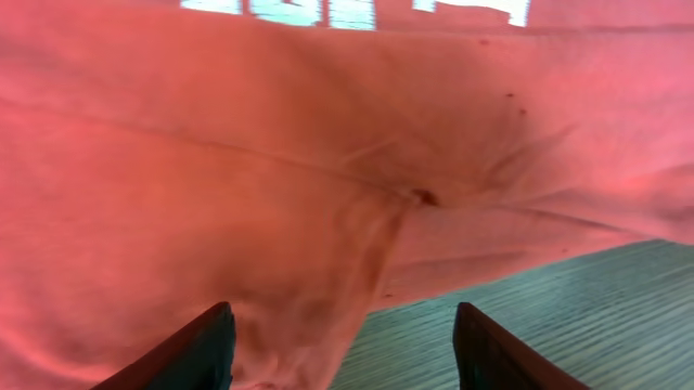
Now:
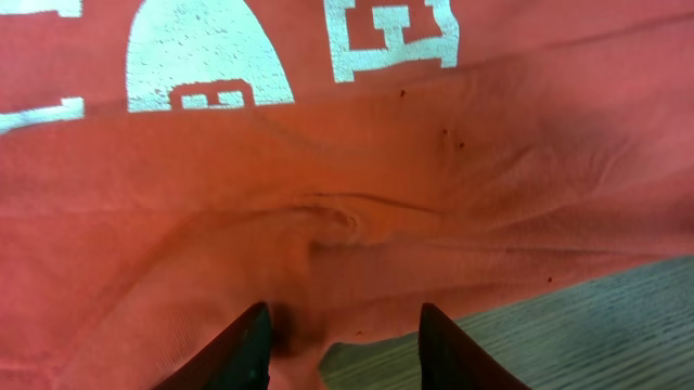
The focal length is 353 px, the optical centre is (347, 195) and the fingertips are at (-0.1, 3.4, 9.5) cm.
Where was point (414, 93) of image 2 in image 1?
[491, 45]
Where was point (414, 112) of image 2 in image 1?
[489, 65]
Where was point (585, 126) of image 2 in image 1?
[616, 114]
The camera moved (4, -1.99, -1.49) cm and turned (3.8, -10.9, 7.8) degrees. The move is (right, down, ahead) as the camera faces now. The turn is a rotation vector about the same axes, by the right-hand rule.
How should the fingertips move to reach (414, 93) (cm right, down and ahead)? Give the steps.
In image 1: (491, 45)
Lens distortion: small
Corrected for the turn = (491, 45) rotated by (-3.8, 10.9, -7.8) degrees = (548, 35)
Disparity in x = 548 − 414 = 134 px
Pixels from centre = 548 − 347 = 201 px
Depth = (focal length × move right − pixels from centre × move ahead) / disparity = (353 × 4 − 201 × (-1.49)) / 134 = (1412 − (-299.49)) / 134 = 1711.49 / 134 = 12.8 cm
Right of the camera = (x − centre x) × depth / focal length = (414 − 347) × 12.8 / 353 = 2.4 cm
Down from the camera = (y − centre y) × depth / focal length = (93 − 195) × 12.8 / 353 = -3.7 cm
From the fingertips = (right, down, depth) − fingertips = (2.4, -3.7, 12.8) − (-0.1, 3.4, 9.5) = (2.5, -7.1, 3.3) cm
Between the fingers? no
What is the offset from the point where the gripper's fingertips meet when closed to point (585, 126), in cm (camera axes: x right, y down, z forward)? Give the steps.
In image 1: (616, 114)
Lens distortion: small
Corrected for the turn = (616, 114) rotated by (-3.8, 10.9, -7.8) degrees = (719, 79)
Disparity in x = 719 − 585 = 134 px
Pixels from centre = 719 − 347 = 372 px
Depth = (focal length × move right − pixels from centre × move ahead) / disparity = (353 × 4 − 372 × (-1.49)) / 134 = (1412 − (-554.28)) / 134 = 1966.28 / 134 = 14.7 cm
Right of the camera = (x − centre x) × depth / focal length = (585 − 347) × 14.7 / 353 = 9.9 cm
Down from the camera = (y − centre y) × depth / focal length = (126 − 195) × 14.7 / 353 = -2.9 cm
From the fingertips = (right, down, depth) − fingertips = (9.9, -2.9, 14.7) − (-0.1, 3.4, 9.5) = (10.0, -6.3, 5.2) cm
Between the fingers? no
